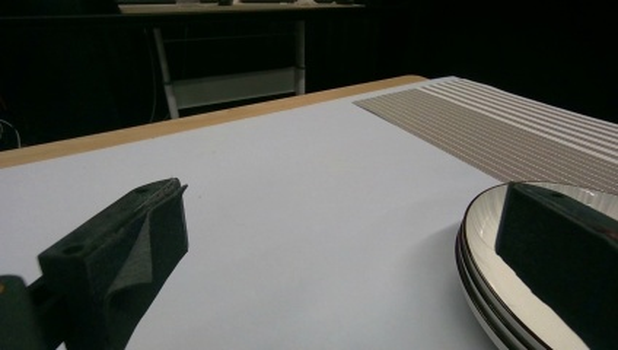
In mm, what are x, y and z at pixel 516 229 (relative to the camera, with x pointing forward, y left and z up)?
(83, -55, -14)

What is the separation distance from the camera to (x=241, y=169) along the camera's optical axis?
349mm

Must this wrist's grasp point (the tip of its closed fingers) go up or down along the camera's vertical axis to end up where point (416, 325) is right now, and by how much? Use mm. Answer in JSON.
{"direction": "down", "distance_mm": 87}

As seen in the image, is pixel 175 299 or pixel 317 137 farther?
pixel 317 137

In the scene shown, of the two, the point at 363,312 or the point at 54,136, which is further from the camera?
the point at 54,136

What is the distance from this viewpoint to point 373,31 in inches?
65.08

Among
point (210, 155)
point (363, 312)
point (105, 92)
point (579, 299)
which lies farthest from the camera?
point (105, 92)

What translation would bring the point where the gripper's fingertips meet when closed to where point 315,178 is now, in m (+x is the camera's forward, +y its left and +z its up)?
(0.223, 0.003, 0.004)

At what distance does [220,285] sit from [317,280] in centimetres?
6.7

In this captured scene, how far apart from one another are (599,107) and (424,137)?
0.637 metres

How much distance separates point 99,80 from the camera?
1363 millimetres

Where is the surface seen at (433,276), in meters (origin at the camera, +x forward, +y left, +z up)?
(0.231, -0.091, -0.074)

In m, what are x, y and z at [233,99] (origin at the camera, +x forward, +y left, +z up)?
(1.771, 0.422, 0.423)

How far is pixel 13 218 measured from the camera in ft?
0.893

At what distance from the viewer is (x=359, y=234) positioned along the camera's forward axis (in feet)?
0.876

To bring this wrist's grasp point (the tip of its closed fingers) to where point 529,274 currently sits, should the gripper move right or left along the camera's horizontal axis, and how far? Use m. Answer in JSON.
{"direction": "right", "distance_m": 0.046}

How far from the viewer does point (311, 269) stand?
0.234 metres

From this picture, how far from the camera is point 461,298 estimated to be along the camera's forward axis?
216mm

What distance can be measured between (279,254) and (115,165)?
232 millimetres

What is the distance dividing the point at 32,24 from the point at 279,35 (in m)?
1.089

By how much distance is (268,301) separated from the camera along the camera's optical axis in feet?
0.690

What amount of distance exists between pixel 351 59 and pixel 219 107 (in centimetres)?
83.3

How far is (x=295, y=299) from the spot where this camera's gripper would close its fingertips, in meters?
0.125

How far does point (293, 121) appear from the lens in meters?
0.459

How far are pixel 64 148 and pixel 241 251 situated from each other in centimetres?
31.5

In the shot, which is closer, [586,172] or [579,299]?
[579,299]

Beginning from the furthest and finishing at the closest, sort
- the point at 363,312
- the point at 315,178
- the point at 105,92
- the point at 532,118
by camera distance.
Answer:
the point at 105,92 > the point at 532,118 > the point at 315,178 > the point at 363,312
